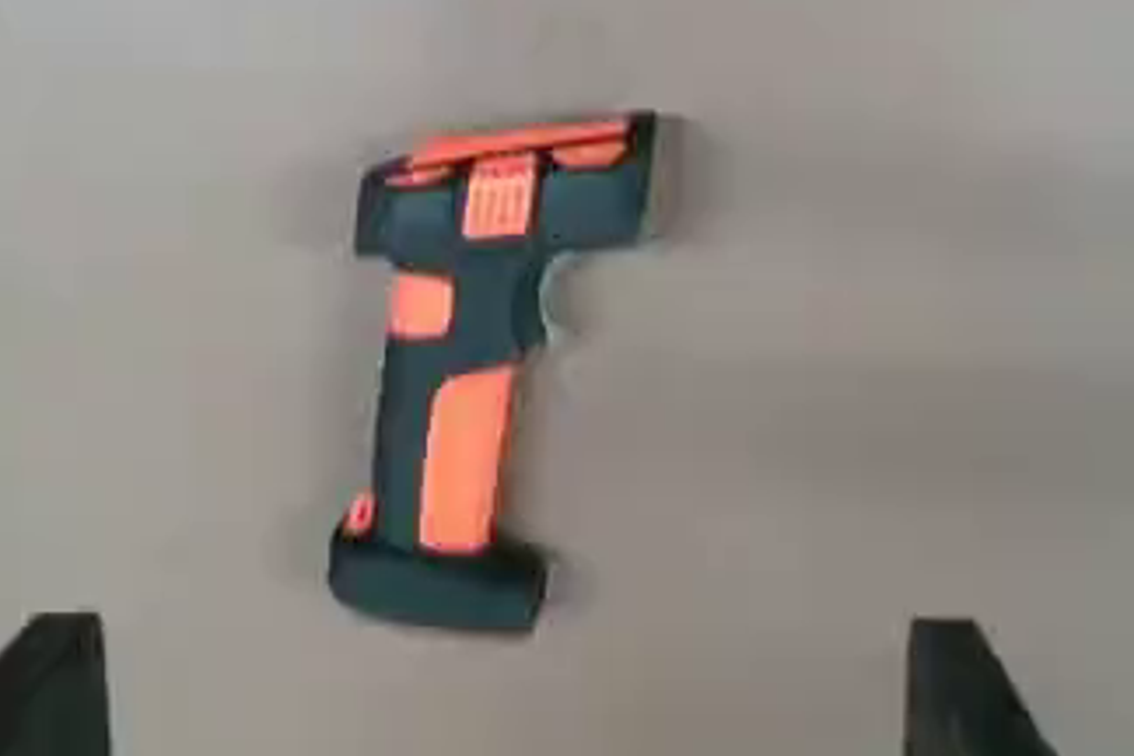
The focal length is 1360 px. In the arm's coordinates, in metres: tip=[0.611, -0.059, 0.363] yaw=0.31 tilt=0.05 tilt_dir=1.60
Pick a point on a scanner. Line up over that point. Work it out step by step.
Scanner: pixel (477, 365)
Going straight down, the gripper lands at: (568, 257)
Offset right in the image ≈ -0.030 m
Offset up in the image ≈ -0.031 m
Image right, in the arm's axes = (cos(yaw), sin(yaw)) = (cos(0.31), sin(0.31)) = (0.952, 0.305)
Image up, in the arm's axes = (-sin(yaw), cos(yaw)) = (-0.305, 0.952)
Move = offset right × image right + offset up × image up = -0.030 × (0.952, 0.305) + (-0.031) × (-0.305, 0.952) = (-0.019, -0.039) m
New position = tip + move = (0.611, -0.059) + (-0.019, -0.039) = (0.592, -0.098) m
Length of the move = √((-0.019)² + (-0.039)²) = 0.043 m
Lined up before moving (within 0.02 m)? 0.043 ≥ 0.02, so no
